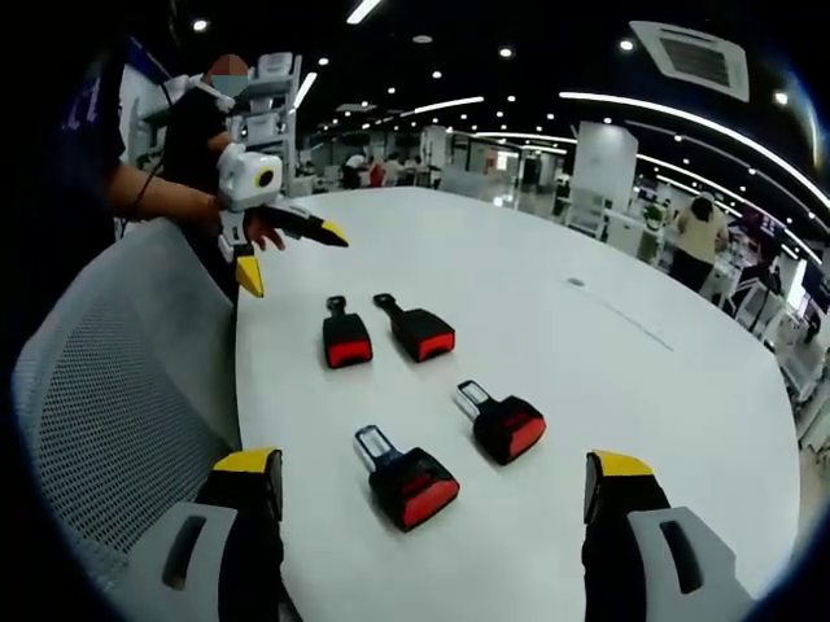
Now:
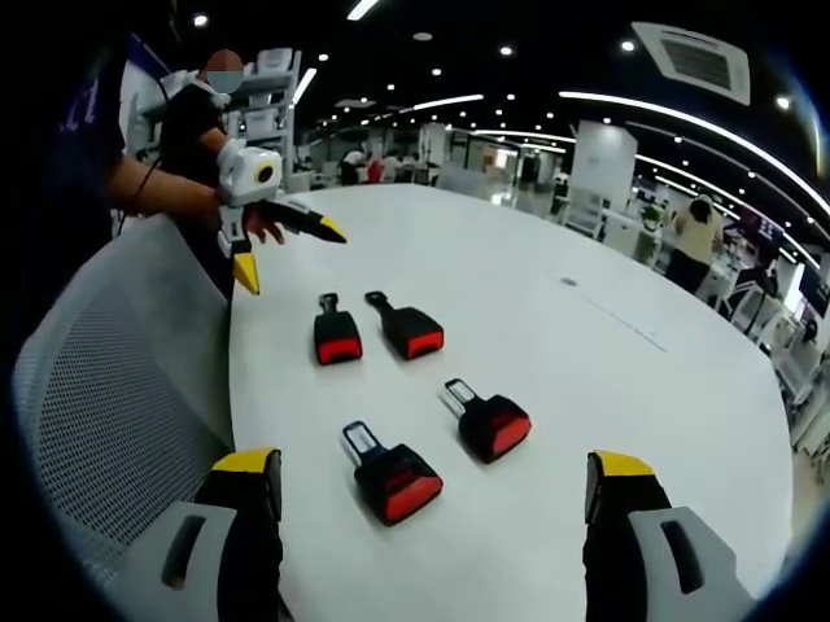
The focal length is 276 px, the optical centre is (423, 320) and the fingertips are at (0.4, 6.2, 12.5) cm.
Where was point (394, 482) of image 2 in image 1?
[411, 486]
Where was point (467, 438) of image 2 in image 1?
[482, 440]
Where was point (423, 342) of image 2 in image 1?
[434, 344]
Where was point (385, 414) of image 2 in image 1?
[398, 416]
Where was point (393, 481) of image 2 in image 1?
[410, 485]
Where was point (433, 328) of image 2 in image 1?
[444, 330]
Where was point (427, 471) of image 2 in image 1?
[444, 474]
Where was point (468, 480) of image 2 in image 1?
[484, 482]
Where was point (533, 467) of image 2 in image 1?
[548, 468]
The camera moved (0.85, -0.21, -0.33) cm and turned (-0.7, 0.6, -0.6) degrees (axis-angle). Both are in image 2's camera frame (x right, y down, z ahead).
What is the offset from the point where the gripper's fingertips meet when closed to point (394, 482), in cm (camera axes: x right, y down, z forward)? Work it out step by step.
In image 1: (411, 486)
Lens distortion: too large to triangulate
Depth ~ 16.1 cm
Right of the camera ~ -1.9 cm
Down from the camera ~ 10.9 cm
Offset = (right, down, depth) - fingertips = (-1.9, 10.9, 16.1) - (0.4, 6.2, 12.5) = (-2.3, 4.7, 3.6) cm
Between the fingers? no
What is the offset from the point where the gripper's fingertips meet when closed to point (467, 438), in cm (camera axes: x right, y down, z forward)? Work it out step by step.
In image 1: (482, 440)
Lens distortion: too large to triangulate
Depth ~ 21.7 cm
Right of the camera ~ 3.8 cm
Down from the camera ~ 10.0 cm
Offset = (right, down, depth) - fingertips = (3.8, 10.0, 21.7) - (0.4, 6.2, 12.5) = (3.4, 3.8, 9.2) cm
Between the fingers? no
